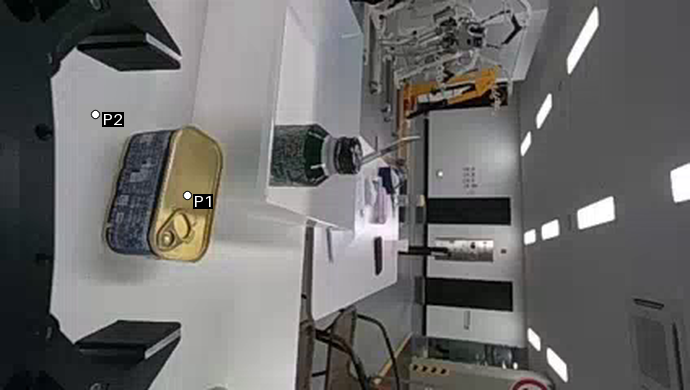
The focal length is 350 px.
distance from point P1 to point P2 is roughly 3.2 in
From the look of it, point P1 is 10.4 in from the camera.
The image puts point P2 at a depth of 9.6 in.
